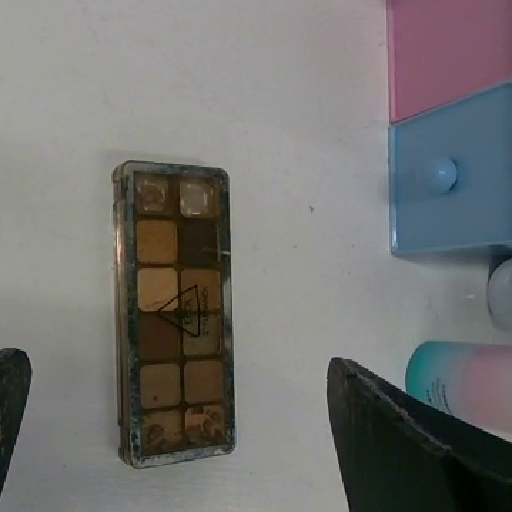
The long brown palette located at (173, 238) appears at a camera distance of 246 millimetres.
In the left-right direction, the long brown palette is displaced from the claw by 5 millimetres left.
